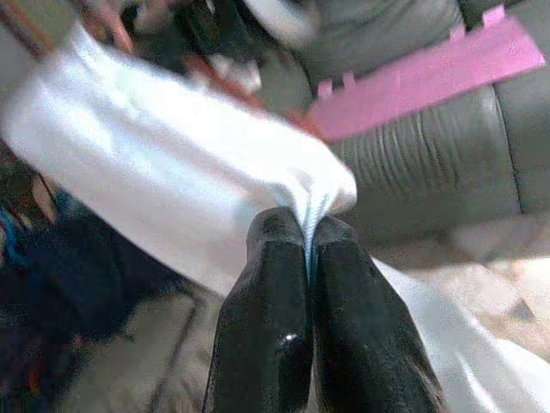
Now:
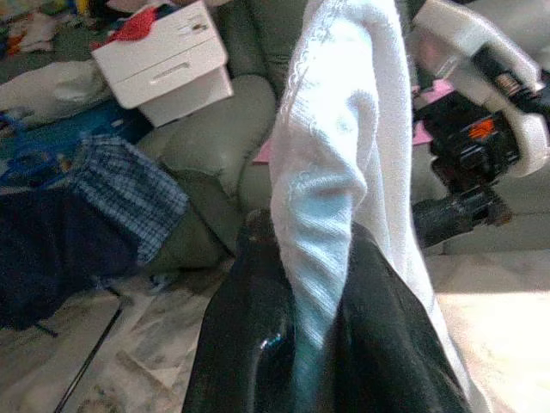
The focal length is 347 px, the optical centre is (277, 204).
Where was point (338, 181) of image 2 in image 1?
moved
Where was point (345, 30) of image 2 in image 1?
moved
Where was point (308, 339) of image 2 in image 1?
moved
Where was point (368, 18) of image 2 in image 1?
moved
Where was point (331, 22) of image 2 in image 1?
moved
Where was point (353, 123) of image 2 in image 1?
moved
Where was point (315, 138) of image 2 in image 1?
moved
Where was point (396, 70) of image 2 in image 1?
moved
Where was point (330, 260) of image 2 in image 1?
moved
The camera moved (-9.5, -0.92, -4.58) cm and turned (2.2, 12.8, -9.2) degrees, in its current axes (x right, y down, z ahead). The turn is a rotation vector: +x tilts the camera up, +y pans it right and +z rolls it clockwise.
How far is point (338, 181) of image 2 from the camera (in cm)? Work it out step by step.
Match in image 1: it moved, so can't triangulate
Depth by eye: about 6.2 cm
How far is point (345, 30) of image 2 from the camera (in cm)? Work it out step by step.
Match in image 1: it moved, so can't triangulate
Depth by eye: about 7.0 cm
